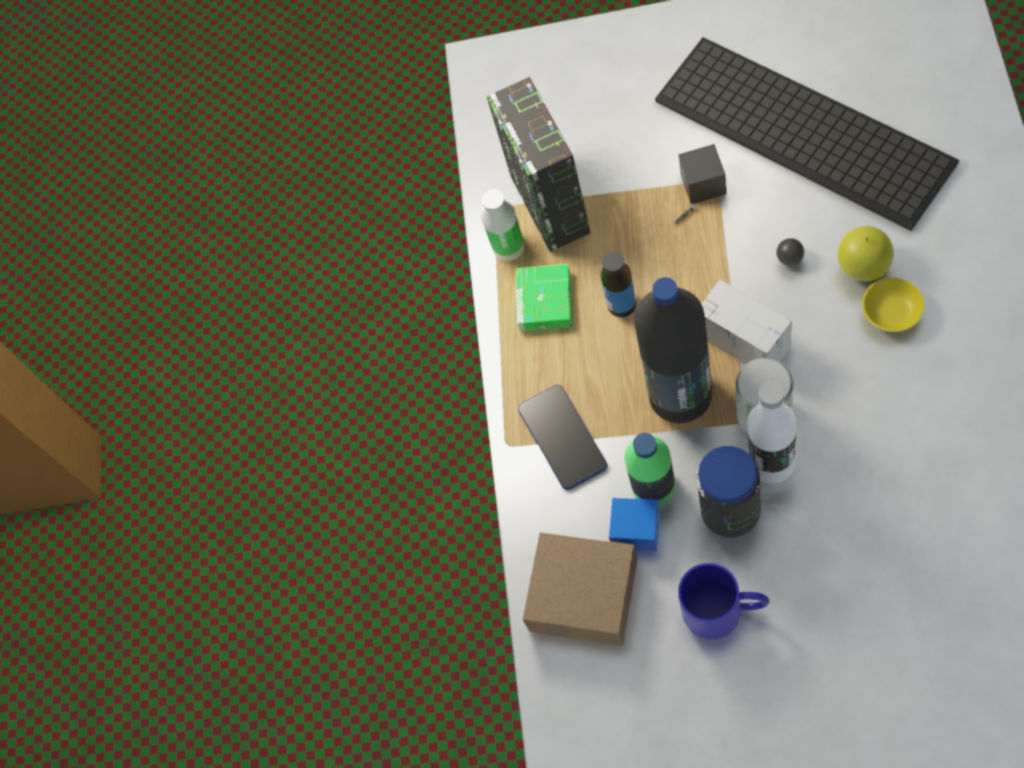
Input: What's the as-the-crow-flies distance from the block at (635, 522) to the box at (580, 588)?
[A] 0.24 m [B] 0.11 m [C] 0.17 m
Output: [B] 0.11 m
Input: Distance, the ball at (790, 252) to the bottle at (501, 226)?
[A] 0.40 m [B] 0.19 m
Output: [A] 0.40 m
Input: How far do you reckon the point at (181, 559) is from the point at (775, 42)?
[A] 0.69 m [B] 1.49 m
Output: [B] 1.49 m
